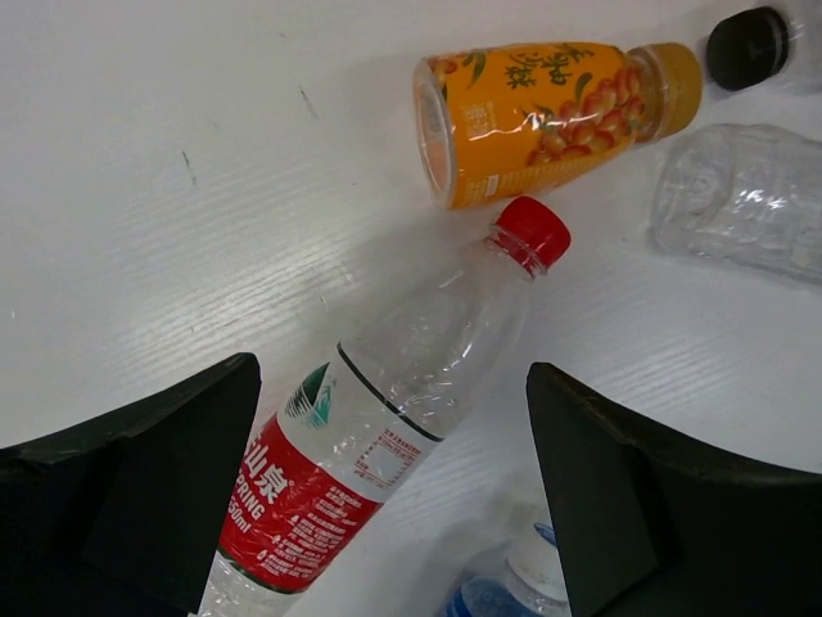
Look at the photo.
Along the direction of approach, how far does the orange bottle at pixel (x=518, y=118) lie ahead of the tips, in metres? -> It's 0.092 m.
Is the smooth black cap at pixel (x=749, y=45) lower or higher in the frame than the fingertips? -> The smooth black cap at pixel (x=749, y=45) is higher in the frame.
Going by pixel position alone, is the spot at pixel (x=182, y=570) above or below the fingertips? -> In the picture, the spot at pixel (x=182, y=570) is below the fingertips.
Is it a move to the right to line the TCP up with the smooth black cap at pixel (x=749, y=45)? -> yes
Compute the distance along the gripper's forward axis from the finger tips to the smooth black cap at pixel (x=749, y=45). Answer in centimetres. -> Close to 14.7 cm.
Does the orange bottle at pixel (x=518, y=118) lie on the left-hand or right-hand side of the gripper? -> Right, I think.
